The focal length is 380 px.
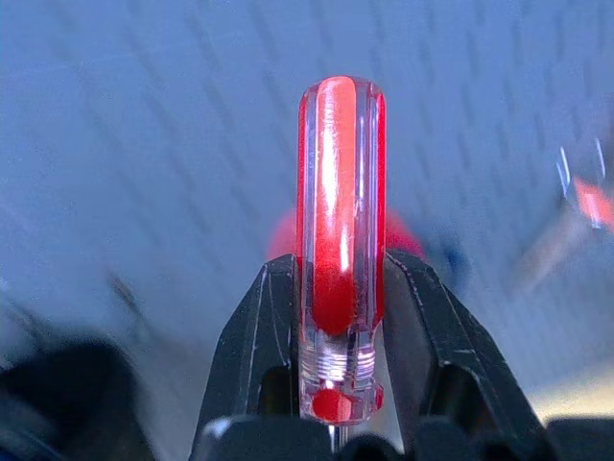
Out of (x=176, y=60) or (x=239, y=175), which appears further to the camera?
(x=239, y=175)

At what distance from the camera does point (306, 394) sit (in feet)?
0.322

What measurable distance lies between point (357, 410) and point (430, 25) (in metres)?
0.156

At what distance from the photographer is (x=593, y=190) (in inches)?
9.12

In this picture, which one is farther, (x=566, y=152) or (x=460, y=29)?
(x=566, y=152)

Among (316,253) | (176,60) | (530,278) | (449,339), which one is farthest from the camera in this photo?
(530,278)

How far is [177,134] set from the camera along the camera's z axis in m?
0.162

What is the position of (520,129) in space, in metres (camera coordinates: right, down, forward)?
(0.113, -0.055, 0.199)

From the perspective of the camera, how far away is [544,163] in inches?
8.42

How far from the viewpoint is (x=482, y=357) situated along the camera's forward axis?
0.213 feet

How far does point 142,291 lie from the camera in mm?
198

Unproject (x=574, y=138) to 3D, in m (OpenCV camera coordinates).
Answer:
(0.150, -0.053, 0.209)

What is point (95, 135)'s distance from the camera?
0.155 m

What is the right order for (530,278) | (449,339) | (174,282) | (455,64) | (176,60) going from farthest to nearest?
(530,278) → (174,282) → (455,64) → (176,60) → (449,339)

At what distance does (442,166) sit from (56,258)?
0.198 meters

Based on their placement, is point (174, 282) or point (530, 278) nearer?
point (174, 282)

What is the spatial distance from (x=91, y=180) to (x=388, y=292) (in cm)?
13.9

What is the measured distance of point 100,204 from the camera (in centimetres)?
17.0

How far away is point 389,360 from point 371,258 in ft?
0.079

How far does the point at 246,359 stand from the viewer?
0.065m

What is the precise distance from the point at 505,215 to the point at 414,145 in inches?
3.24

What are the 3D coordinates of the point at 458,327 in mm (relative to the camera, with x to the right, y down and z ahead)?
(28, 18, 70)
